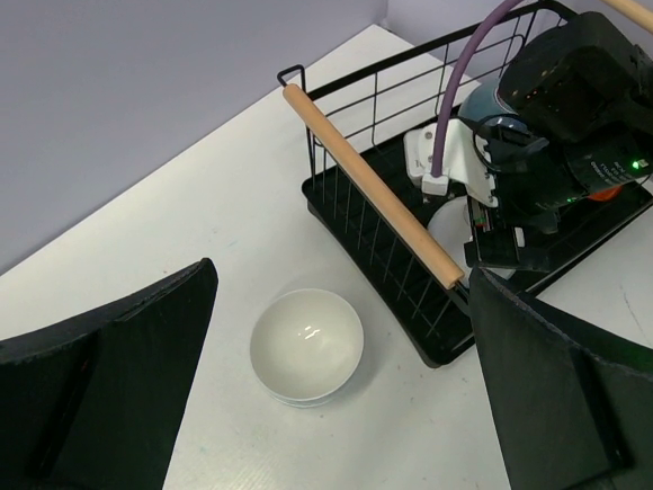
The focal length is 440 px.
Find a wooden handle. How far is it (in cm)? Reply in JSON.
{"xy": [368, 183], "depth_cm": 37.5}
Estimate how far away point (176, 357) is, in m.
0.118
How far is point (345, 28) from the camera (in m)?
0.815
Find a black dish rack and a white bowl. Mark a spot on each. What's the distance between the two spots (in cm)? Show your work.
Black dish rack: pixel (361, 112), depth ≈ 73.2 cm
White bowl: pixel (306, 340), depth ≈ 49.4 cm
Difference across the image ≈ 32.2 cm
Depth difference = 73.2 - 49.4 = 23.8 cm
Distance = √(difference across the image² + depth difference²) = √(32.2² + 23.8²) = 40.0 cm
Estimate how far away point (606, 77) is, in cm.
25.9
